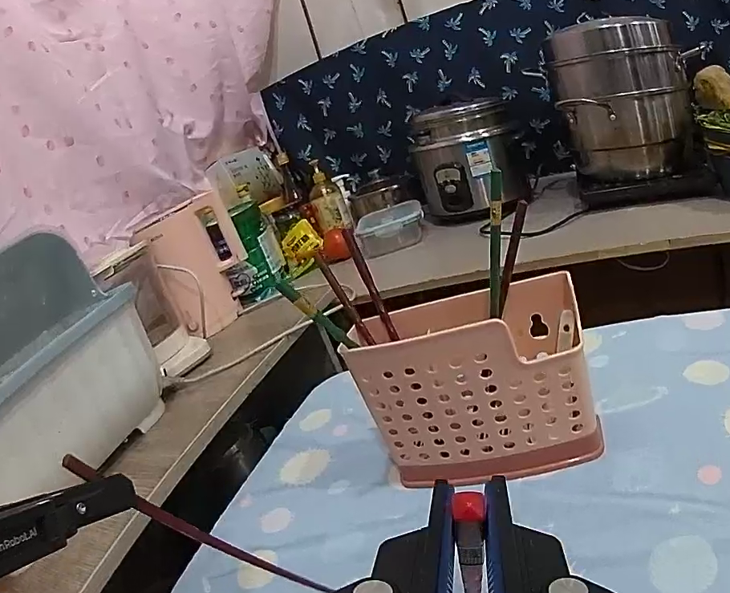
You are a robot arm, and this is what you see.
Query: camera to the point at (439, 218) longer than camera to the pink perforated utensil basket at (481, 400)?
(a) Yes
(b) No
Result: (a) Yes
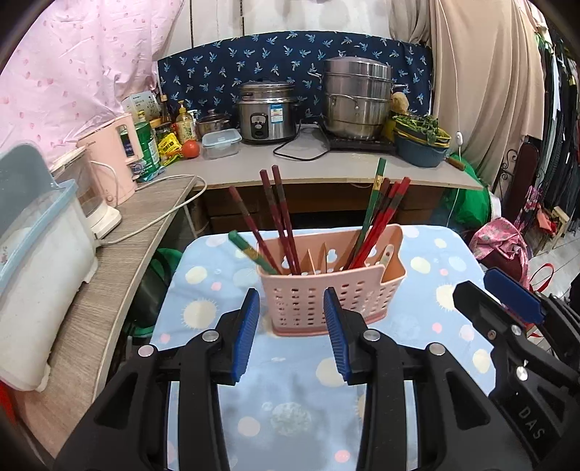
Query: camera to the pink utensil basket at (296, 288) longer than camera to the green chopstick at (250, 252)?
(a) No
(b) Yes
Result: (b) Yes
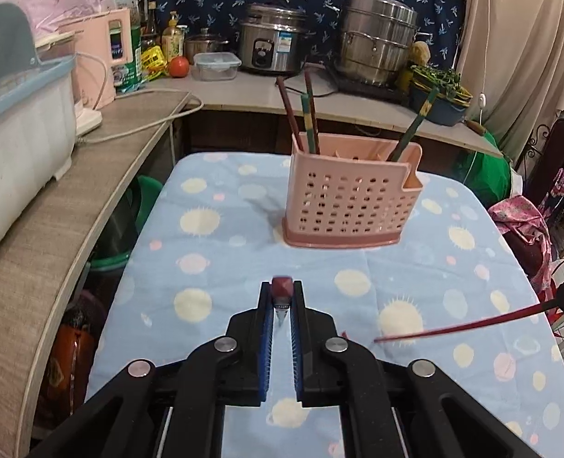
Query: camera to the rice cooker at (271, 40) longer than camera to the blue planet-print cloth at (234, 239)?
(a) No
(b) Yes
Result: (b) Yes
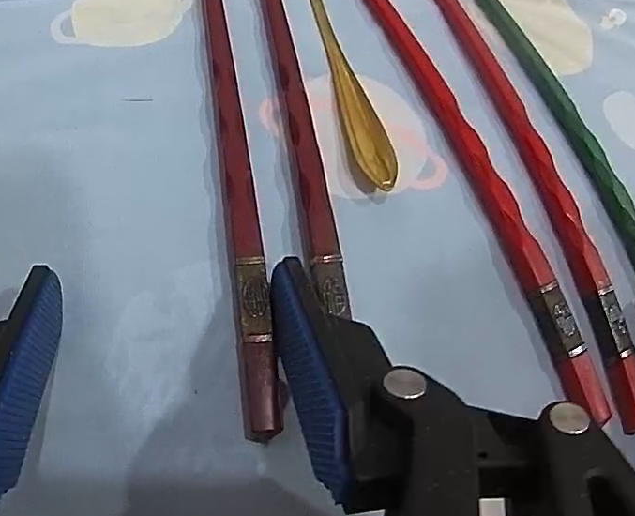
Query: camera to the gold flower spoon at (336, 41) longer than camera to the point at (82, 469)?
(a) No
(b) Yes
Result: (b) Yes
